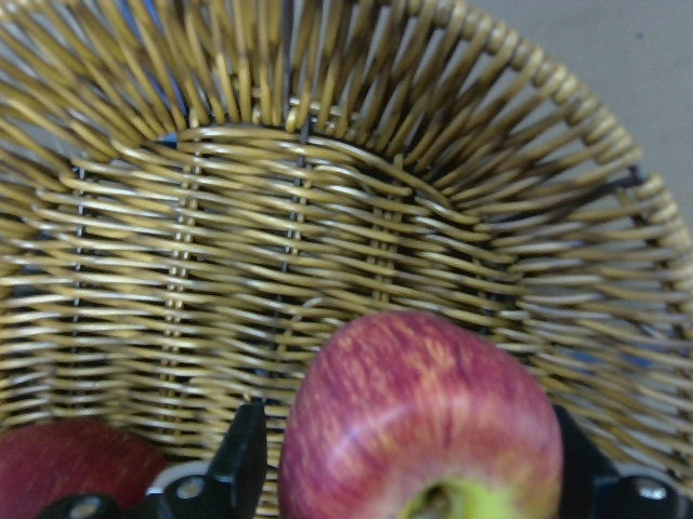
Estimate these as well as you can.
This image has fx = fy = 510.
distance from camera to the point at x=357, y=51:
15.4 centimeters
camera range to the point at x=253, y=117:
17.3 centimeters
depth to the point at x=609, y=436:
17.0 centimeters
